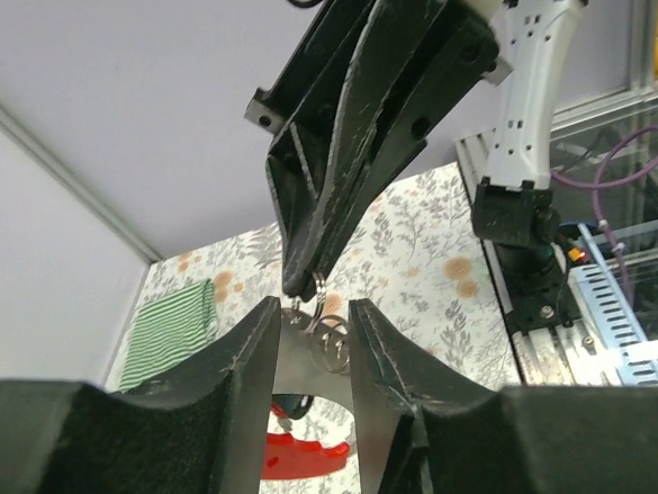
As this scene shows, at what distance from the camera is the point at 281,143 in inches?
8.03

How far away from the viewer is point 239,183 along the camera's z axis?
895 mm

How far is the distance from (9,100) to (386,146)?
0.882 meters

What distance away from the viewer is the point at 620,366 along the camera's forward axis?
45.9 centimetres

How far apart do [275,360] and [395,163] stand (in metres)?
0.090

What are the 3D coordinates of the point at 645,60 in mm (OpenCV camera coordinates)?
(491, -290, 683)

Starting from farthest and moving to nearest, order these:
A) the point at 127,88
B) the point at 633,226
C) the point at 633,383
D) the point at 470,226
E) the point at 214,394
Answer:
the point at 127,88
the point at 470,226
the point at 633,226
the point at 633,383
the point at 214,394

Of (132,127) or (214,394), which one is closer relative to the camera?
(214,394)

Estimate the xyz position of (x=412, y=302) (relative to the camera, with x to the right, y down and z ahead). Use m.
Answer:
(0.119, 0.079, 0.627)

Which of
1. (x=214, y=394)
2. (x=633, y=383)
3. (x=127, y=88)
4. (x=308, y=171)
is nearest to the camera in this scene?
(x=214, y=394)

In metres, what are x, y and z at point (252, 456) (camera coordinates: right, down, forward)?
(-0.016, 0.044, 0.090)

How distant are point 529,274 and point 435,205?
0.725 ft

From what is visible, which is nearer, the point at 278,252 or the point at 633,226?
the point at 633,226

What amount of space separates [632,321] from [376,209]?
1.397ft

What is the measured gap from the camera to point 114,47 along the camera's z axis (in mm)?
702

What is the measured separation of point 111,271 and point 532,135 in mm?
851

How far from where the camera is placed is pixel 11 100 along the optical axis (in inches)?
30.48

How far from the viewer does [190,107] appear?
30.58 inches

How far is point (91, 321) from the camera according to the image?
2.794ft

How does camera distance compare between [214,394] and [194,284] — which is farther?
[194,284]

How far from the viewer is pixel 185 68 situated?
72.4 centimetres

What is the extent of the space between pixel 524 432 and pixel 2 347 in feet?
2.808

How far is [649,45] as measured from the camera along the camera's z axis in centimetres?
66.5
